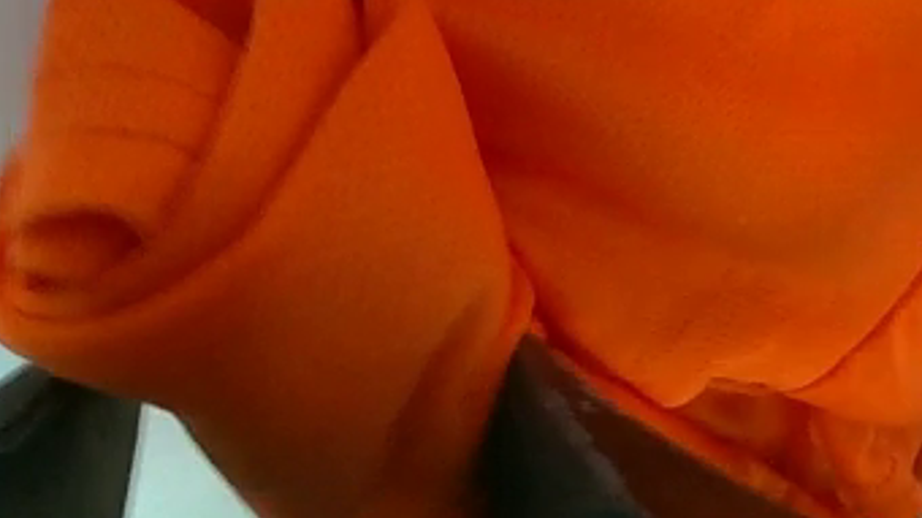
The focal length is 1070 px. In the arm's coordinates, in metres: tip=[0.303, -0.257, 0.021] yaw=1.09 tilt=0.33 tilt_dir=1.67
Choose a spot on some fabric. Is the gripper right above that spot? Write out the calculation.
Fabric: pixel (776, 74)
Spot straight below the gripper: (311, 336)
Gap right in the image ≈ 0.061 m
Gap up in the image ≈ 0.036 m
Image right, in the arm's axes = (cos(yaw), sin(yaw)) = (cos(1.09), sin(1.09)) = (0.462, 0.887)
Image up, in the arm's axes = (-sin(yaw), cos(yaw)) = (-0.887, 0.462)
Move = gap right × image right + gap up × image up = 0.061 × (0.462, 0.887) + 0.036 × (-0.887, 0.462) = (-0.004, 0.071) m
New position = tip + move = (0.303, -0.257) + (-0.004, 0.071) = (0.299, -0.186) m
Distance to move = √((-0.004)² + 0.071²) = 0.071 m
Lined up (within 0.02 m)? 0.071 ≥ 0.02, so no
